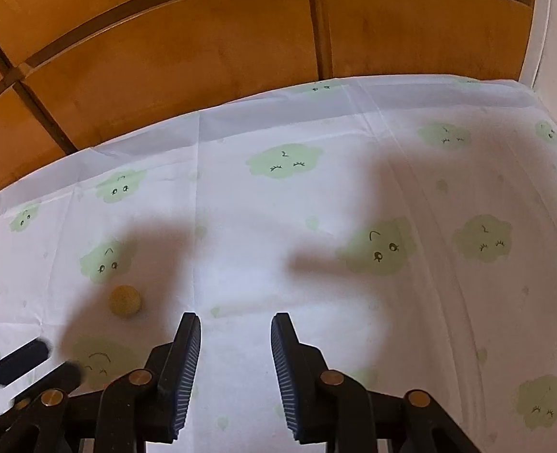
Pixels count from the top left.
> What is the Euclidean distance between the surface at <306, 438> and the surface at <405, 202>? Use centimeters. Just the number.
21.4
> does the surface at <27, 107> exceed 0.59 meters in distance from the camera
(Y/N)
N
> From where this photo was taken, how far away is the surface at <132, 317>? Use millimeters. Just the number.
209
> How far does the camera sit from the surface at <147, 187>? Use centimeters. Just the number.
28.0
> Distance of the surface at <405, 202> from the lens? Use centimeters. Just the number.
23.7
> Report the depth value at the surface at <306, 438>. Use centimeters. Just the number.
6.3
